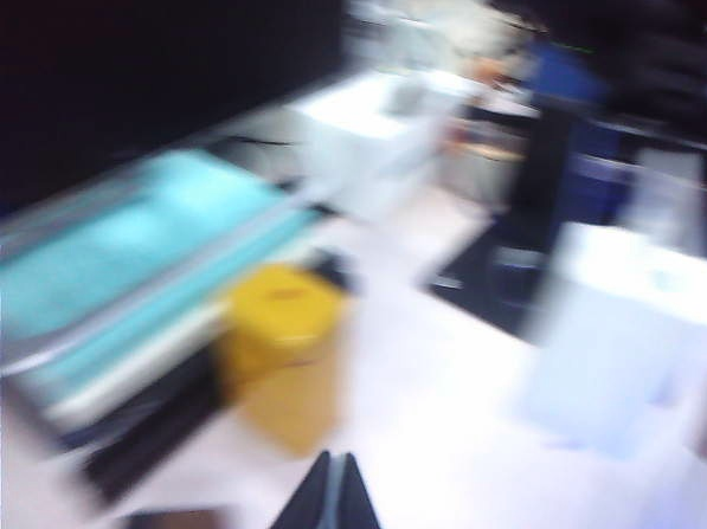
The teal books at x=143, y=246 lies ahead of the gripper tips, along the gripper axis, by 13.3 inches.
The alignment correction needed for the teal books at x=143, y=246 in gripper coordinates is 8.1 inches left and 5.7 inches down.
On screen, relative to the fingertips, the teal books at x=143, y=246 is higher.
